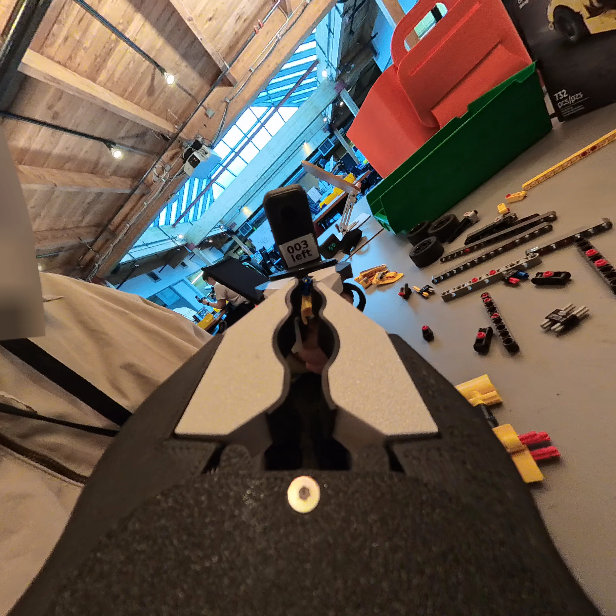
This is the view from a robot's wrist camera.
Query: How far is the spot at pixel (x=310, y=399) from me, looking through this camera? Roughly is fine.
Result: 29 cm
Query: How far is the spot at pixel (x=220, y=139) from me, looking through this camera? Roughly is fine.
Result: 482 cm
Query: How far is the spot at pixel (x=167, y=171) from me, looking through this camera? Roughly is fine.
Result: 462 cm
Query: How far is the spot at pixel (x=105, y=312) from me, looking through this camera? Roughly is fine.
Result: 32 cm
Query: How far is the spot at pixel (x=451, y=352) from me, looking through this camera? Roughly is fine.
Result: 23 cm
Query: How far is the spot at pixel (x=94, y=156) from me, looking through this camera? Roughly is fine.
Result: 380 cm
